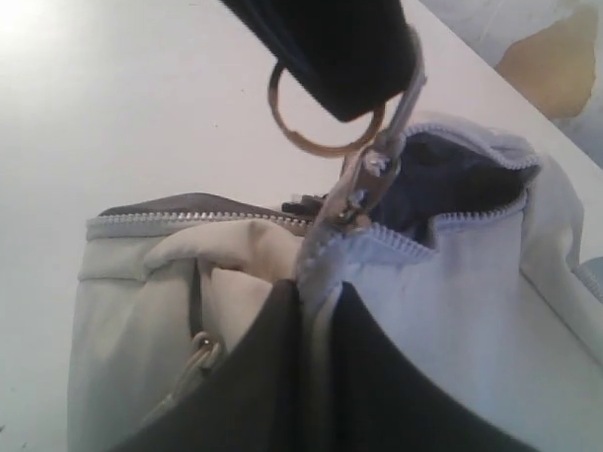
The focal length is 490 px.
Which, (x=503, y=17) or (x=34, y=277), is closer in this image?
(x=34, y=277)

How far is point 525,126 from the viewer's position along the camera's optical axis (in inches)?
19.91

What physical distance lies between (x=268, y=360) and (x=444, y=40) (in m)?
0.574

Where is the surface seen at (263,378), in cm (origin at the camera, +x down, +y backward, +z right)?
(2.4, -7.8, -0.6)

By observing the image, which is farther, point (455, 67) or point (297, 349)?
point (455, 67)

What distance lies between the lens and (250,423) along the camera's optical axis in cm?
6.5

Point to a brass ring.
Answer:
(315, 120)

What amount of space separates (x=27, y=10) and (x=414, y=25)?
41.2cm

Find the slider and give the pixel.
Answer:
(369,185)

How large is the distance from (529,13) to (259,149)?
39.9cm

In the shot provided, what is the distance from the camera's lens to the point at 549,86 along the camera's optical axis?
22.29 inches

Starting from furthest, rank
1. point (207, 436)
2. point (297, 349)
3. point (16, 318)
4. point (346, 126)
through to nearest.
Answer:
point (346, 126)
point (16, 318)
point (297, 349)
point (207, 436)

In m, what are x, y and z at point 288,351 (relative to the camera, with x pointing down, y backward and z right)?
(0.022, -0.088, -0.002)

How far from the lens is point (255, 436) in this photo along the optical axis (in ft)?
0.204

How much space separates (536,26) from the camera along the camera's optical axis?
22.34 inches

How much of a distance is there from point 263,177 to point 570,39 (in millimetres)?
406

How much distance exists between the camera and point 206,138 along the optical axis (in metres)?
0.389

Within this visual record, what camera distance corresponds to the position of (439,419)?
66 mm

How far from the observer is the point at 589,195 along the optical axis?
464 millimetres
